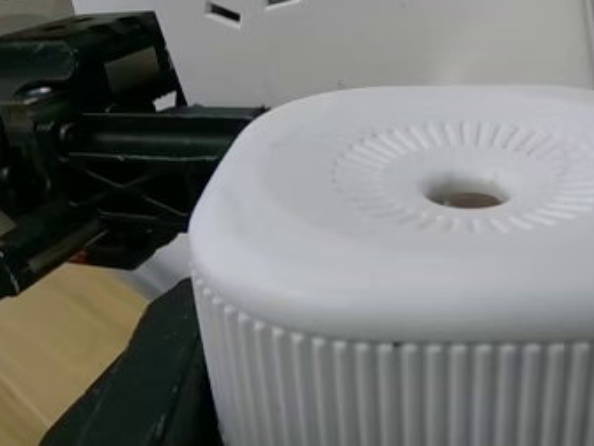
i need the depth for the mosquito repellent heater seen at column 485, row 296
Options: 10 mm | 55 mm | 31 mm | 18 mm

55 mm

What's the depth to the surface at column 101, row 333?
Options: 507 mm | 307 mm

507 mm

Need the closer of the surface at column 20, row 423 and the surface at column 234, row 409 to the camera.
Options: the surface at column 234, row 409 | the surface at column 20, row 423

the surface at column 234, row 409

